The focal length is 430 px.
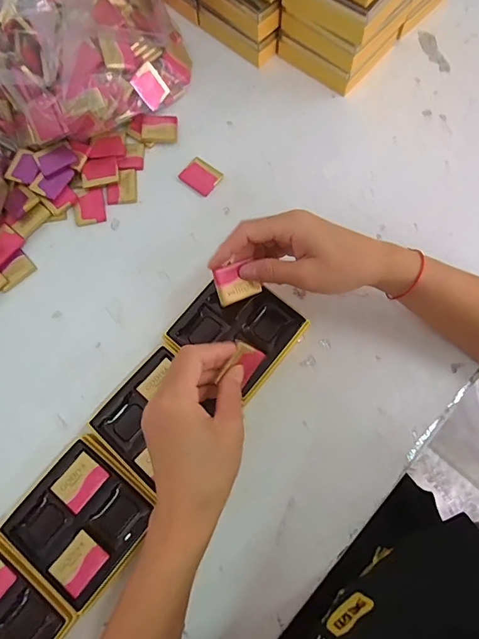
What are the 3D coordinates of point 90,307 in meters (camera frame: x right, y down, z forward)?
(-0.151, -0.012, 0.433)

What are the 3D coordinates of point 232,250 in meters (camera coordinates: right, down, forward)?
(-0.005, -0.056, 0.352)

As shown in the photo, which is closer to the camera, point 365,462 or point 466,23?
point 365,462

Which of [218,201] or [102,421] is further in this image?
[218,201]

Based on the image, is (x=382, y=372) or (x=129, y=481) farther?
(x=382, y=372)

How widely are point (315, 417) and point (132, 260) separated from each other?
0.790 ft

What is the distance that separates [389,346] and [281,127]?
0.906 ft

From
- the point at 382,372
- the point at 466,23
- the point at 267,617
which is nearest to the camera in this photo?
the point at 267,617

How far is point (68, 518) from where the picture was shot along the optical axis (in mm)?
350

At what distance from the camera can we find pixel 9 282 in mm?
438

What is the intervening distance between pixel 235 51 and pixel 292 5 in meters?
0.096

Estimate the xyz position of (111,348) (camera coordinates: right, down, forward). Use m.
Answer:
(-0.125, 0.029, 0.421)

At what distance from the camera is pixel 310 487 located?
1.226ft

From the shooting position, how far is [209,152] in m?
0.480

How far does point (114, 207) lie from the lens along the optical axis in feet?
1.515

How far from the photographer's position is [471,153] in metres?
0.471

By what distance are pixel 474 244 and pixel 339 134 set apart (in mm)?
189

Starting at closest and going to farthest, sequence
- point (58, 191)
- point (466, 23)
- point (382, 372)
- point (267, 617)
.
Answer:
point (267, 617) → point (382, 372) → point (58, 191) → point (466, 23)

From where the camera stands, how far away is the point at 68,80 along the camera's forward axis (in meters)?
0.433

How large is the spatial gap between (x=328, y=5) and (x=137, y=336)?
14.86 inches

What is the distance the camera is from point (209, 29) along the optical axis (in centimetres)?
53.1

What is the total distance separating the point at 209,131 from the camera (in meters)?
0.489

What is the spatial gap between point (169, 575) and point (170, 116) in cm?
44.9
